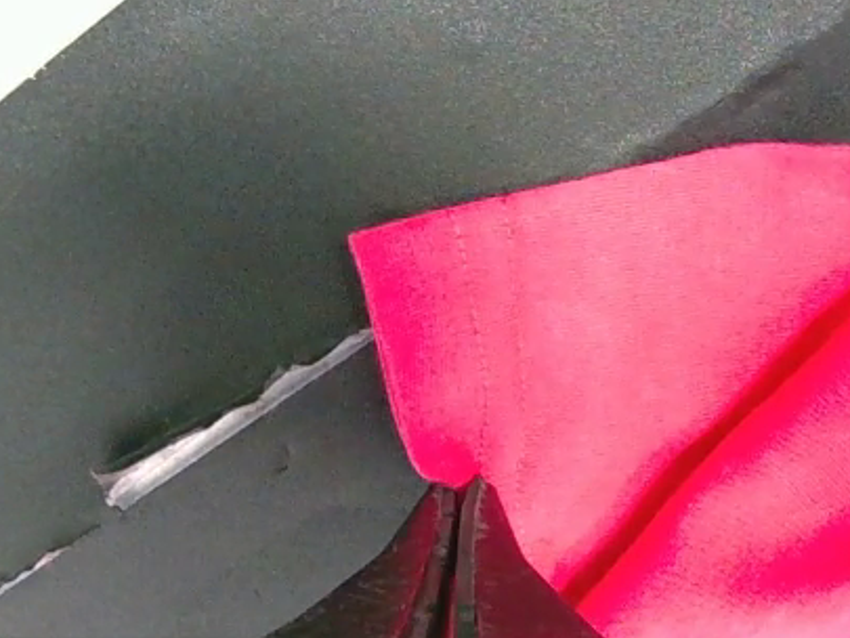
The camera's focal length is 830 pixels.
Question: What distance is the red fabric at pixel column 779, row 397 from the robot's fingertips? Round it. Use a full sentence.
Answer: Distance from the claw tips to the red fabric at pixel column 779, row 397 is estimated at 2 inches.

